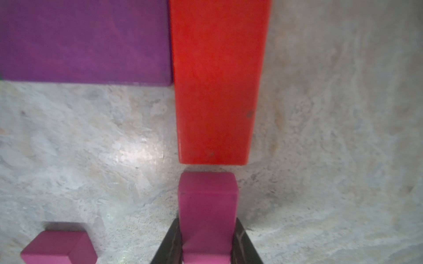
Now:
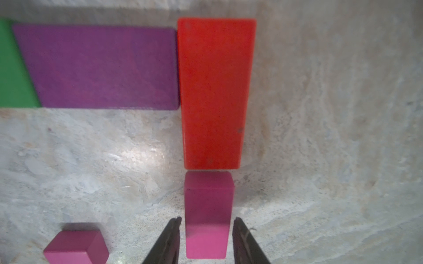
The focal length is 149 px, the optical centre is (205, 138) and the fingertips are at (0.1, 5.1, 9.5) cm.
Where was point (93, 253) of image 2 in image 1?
[76, 257]
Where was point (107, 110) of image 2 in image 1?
[87, 90]
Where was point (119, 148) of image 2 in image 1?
[105, 137]
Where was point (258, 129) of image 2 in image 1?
[271, 118]
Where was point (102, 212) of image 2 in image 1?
[87, 212]
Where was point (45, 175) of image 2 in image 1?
[22, 166]
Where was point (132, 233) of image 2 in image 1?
[121, 236]
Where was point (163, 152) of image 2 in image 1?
[155, 143]
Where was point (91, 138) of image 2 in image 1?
[71, 124]
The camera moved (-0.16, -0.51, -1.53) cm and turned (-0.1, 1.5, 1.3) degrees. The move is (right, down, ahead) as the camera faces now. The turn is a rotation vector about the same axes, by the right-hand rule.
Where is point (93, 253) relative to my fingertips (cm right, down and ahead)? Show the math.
Same point in image 1: (76, 257)
Lens distortion: small
Without the rotation = (76, 257) rotated by (0.1, -1.5, -1.3) degrees = (72, 262)
Disparity in x = 72 - 93 = -21 px
Pixels from centre = 72 - 205 = -133 px
Depth = (focal length × move right - pixels from centre × move ahead) / disparity = (149 × (-0.16) - (-133) × (-1.53)) / (-21) = (-23.84 - 203.49) / (-21) = -227.33 / (-21) = 10.8 cm
Right of the camera ≈ -8.2 cm
Down from the camera ≈ 7.8 cm
Offset = (right, down, depth) - fingertips = (-8.2, 7.8, 10.8) - (0.1, 5.1, 9.5) = (-8.3, 2.7, 1.3) cm
Is that point where the fingertips would close? no
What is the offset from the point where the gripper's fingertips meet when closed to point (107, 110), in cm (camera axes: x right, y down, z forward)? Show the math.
Same point in image 1: (87, 90)
Lens distortion: small
Without the rotation = (87, 90) rotated by (0.1, -1.5, -1.3) degrees = (79, 91)
Disparity in x = 79 - 107 = -28 px
Pixels from centre = 79 - 205 = -126 px
Depth = (focal length × move right - pixels from centre × move ahead) / disparity = (149 × (-0.16) - (-126) × (-1.53)) / (-28) = (-23.84 - 192.78) / (-28) = -216.62 / (-28) = 7.7 cm
Right of the camera = (x - centre x) × depth / focal length = (107 - 205) × 7.7 / 149 = -5.1 cm
Down from the camera = (y - centre y) × depth / focal length = (110 - 138) × 7.7 / 149 = -1.4 cm
Offset = (right, down, depth) - fingertips = (-5.1, -1.4, 7.7) - (0.1, 5.1, 9.5) = (-5.2, -6.5, -1.8) cm
Is that point where the fingertips would close? no
